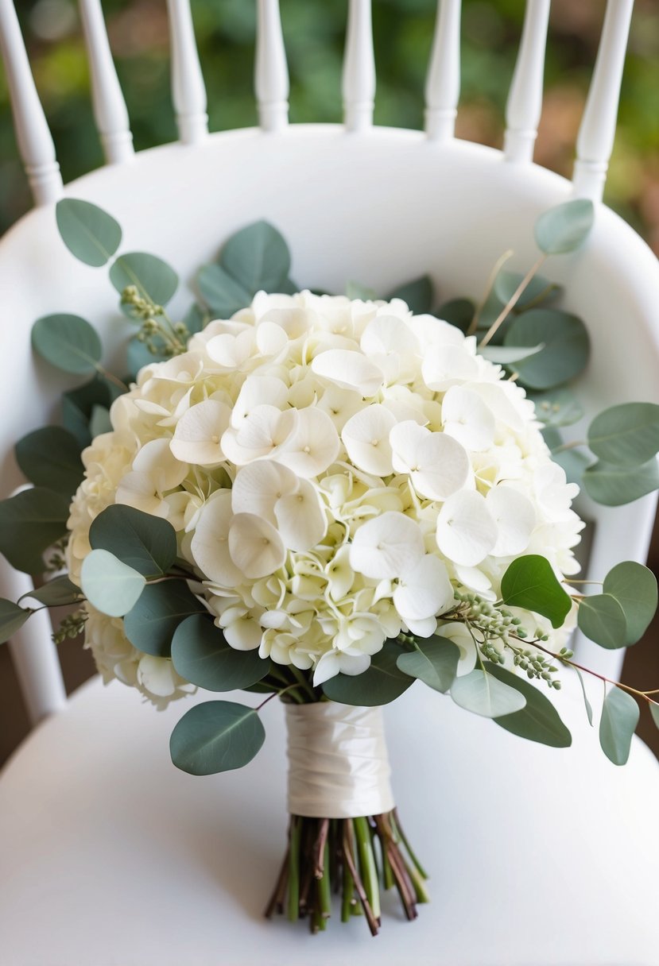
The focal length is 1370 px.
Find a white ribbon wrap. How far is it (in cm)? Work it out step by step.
Location: (337, 761)
Edges: (318, 701), (355, 817)
Size in the image = sqrt((355 - 318)^2 + (817 - 701)^2) = 122 px
True size ≈ 6.4 cm
Distance = focal length * true size / size in the image = 1370 * 6.4 / 122 = 71.9 cm
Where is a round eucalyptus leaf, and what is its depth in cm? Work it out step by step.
Location: (216, 738)
Edges: (170, 751), (262, 724)
Size in the image = sqrt((262 - 170)^2 + (751 - 724)^2) = 96 px
True size ≈ 4.6 cm
Distance = focal length * true size / size in the image = 1370 * 4.6 / 96 = 65.6 cm
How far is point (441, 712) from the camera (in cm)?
85.8
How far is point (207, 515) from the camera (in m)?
0.623
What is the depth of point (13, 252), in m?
0.816
